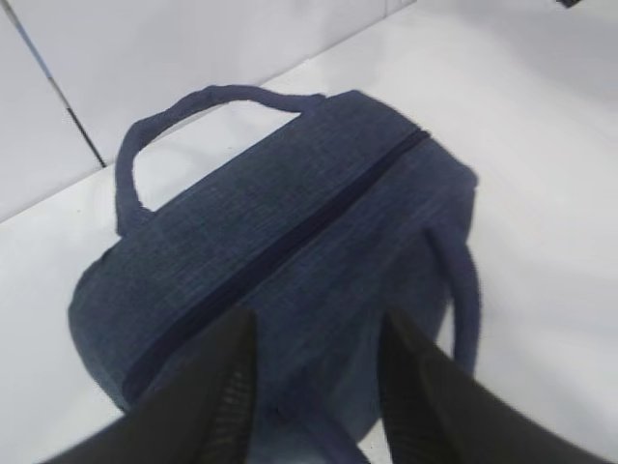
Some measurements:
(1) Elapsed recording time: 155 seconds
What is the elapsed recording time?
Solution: 155 seconds
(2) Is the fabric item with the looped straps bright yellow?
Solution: No, the fabric item is dark navy blue.
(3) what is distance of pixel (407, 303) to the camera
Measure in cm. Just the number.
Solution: 23.0
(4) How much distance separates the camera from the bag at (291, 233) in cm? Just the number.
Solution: 19.9
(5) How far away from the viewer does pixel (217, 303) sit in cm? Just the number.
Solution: 18.2
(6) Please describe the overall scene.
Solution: A dark blue fabric bag with looped handles lies on a plain white surface. Two dark, blurred gripper fingers extend into the view from the bottom edge. A pale vertical panel with a dark seam stands in the upper left.
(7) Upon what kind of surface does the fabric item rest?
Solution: A plain white surface.
